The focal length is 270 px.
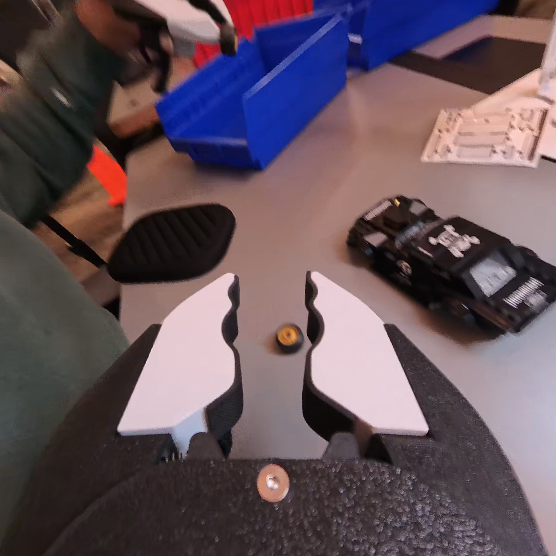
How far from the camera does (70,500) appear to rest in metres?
0.047

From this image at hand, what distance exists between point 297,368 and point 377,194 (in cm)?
22.5

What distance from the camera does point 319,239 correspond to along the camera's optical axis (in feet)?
1.013

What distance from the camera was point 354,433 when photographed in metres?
0.062

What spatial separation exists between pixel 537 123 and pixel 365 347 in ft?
1.241

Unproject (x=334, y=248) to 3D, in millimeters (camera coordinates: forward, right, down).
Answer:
(294, 60, -31)

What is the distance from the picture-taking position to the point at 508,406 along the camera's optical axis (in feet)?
0.559

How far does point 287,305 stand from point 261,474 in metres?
0.218

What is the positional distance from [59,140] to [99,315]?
0.841 ft

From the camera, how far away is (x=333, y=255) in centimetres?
28.9

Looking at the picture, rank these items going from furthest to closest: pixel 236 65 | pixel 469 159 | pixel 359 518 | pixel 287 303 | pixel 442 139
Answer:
pixel 236 65 → pixel 442 139 → pixel 469 159 → pixel 287 303 → pixel 359 518

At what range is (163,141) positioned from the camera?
637 mm

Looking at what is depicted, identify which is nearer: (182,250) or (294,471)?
(294,471)

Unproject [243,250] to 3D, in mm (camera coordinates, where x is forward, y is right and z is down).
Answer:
(334, -43, -32)

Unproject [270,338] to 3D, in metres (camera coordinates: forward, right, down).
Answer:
(0.248, -0.007, 0.057)

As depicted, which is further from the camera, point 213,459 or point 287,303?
point 287,303

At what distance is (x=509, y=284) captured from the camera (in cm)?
19.2

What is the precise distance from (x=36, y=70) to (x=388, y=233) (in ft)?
1.467

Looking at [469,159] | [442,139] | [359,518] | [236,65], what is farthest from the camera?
[236,65]

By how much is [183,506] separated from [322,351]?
0.051 m

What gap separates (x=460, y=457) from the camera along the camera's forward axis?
0.055 meters

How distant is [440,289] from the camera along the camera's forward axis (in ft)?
0.685
